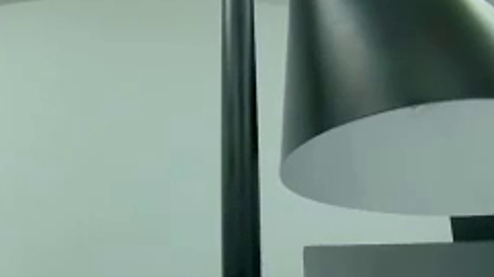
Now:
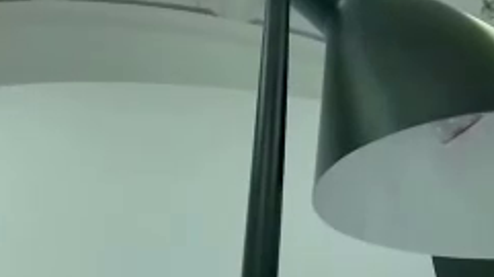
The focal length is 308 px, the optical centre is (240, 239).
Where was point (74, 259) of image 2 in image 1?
[69, 171]
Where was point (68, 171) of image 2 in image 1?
[62, 84]
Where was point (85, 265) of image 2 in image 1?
[79, 177]
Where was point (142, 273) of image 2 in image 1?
[137, 184]
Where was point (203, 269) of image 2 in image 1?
[200, 180]
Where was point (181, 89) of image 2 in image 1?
[179, 0]
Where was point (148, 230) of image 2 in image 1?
[144, 140]
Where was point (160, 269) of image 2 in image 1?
[156, 179]
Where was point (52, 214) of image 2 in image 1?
[46, 127]
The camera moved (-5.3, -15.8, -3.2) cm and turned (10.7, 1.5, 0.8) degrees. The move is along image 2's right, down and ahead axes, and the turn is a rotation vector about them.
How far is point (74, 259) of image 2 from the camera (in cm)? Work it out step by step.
In image 1: (69, 171)
Lens distortion: too large to triangulate
Estimated depth ≈ 140.7 cm
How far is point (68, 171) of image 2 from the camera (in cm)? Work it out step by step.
In image 1: (62, 84)
Lens distortion: too large to triangulate
Estimated depth ≈ 151.6 cm
